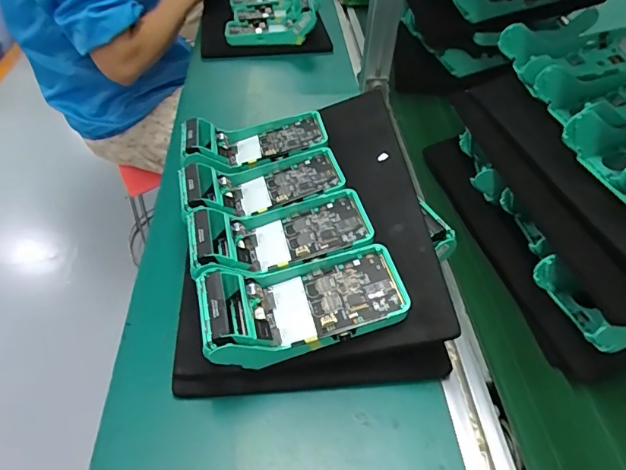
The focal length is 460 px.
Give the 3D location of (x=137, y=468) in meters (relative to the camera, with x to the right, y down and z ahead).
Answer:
(-0.142, 0.187, 0.359)

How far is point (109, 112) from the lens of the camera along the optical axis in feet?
3.060

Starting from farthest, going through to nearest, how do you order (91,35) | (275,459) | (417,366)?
1. (91,35)
2. (417,366)
3. (275,459)

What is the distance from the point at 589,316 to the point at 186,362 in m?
0.367

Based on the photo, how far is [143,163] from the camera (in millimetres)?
1041

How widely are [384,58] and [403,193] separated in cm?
34.2

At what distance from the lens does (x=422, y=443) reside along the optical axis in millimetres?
383

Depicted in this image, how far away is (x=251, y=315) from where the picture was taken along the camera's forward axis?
38.4 cm

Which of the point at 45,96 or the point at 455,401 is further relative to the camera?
the point at 45,96

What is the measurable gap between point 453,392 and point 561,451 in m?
0.107

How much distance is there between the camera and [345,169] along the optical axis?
0.508 meters

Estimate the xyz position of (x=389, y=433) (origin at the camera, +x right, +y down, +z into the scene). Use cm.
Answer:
(6.3, 16.6, 38.7)

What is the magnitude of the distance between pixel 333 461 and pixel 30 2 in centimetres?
80.6

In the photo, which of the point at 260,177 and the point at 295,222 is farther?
the point at 260,177

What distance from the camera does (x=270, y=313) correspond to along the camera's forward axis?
414mm

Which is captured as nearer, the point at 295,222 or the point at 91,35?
the point at 295,222

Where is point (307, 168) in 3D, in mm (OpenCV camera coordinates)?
(-7, -75, 519)

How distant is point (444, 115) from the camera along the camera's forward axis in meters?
0.742

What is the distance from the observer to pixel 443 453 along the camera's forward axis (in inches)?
14.92

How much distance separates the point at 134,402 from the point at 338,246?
23.0cm

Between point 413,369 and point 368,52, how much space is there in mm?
501

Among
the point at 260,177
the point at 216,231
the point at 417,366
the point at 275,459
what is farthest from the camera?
the point at 260,177

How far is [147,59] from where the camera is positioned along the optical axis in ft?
2.793
